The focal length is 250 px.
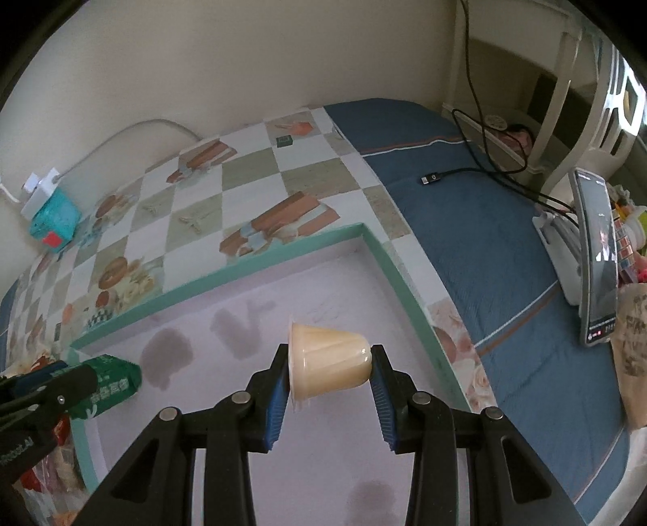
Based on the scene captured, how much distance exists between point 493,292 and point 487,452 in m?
0.150

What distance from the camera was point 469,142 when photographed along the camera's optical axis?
26.4 cm

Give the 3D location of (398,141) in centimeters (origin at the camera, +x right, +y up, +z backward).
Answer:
(8.7, 17.8, -26.1)

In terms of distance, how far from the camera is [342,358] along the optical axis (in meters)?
0.102

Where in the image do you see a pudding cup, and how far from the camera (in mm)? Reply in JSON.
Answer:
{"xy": [330, 362], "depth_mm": 101}

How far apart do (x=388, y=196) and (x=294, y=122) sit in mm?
182

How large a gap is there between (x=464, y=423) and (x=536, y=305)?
6.42 inches

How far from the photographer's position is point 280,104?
11.91 inches

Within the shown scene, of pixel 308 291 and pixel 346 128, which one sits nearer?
pixel 308 291

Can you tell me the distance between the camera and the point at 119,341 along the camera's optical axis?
0.155 m

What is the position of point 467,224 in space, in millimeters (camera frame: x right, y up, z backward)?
(127, 55, -196)

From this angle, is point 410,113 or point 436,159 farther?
point 410,113

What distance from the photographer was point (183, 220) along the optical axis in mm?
218

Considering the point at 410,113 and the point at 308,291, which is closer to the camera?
the point at 308,291

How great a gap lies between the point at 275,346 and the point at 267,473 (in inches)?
3.31

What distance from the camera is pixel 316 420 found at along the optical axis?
132 mm

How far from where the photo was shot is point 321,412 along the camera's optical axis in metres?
0.134

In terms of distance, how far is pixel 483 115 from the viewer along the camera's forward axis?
1.117 ft
